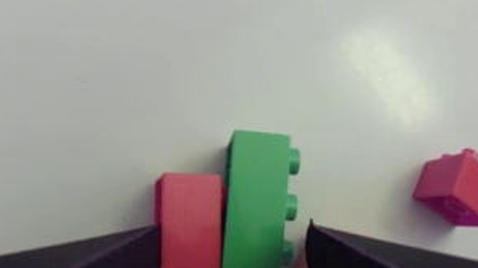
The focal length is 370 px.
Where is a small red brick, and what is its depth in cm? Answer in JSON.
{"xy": [188, 220], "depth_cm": 12.2}
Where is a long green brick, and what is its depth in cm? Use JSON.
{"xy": [252, 246], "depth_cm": 12.5}
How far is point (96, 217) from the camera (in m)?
0.140
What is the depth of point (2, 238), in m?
0.135
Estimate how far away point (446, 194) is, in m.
0.127
